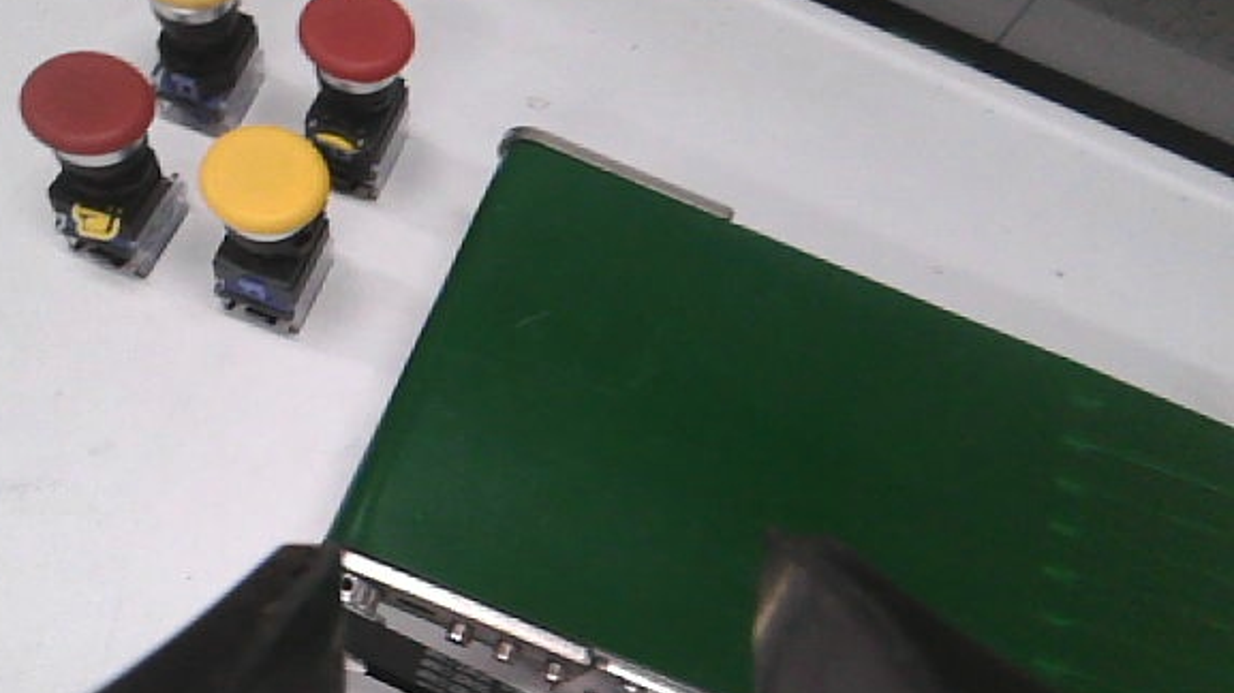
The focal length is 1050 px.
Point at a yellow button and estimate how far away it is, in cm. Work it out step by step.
Pixel: (261, 176)
Edge pixels: (199, 181), (328, 181)
Size in the image = 328 − 199 = 129 px
True size ≈ 3.7 cm
Depth = focal length × true size ÷ size in the image = 1050 × 3.7 ÷ 129 = 30.1 cm
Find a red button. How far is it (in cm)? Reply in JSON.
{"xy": [86, 101], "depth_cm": 31.7}
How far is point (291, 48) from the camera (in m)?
0.43
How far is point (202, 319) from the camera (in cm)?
37.6
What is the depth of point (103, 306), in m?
0.37
